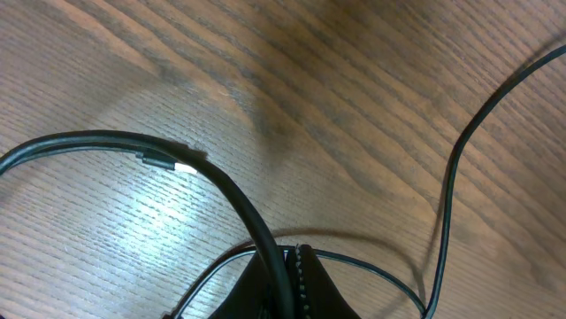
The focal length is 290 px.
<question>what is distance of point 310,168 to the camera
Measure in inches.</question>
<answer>roughly 7.2 in</answer>
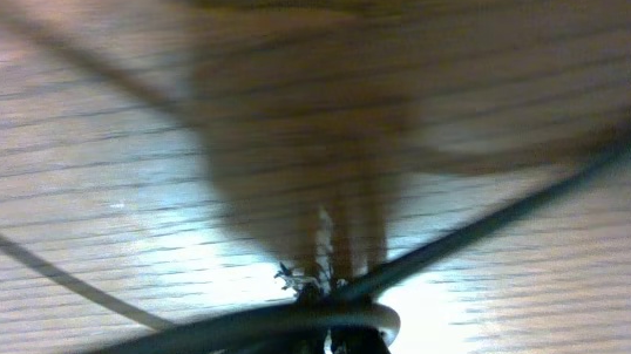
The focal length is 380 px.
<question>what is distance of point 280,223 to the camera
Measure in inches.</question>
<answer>roughly 3.4 in</answer>
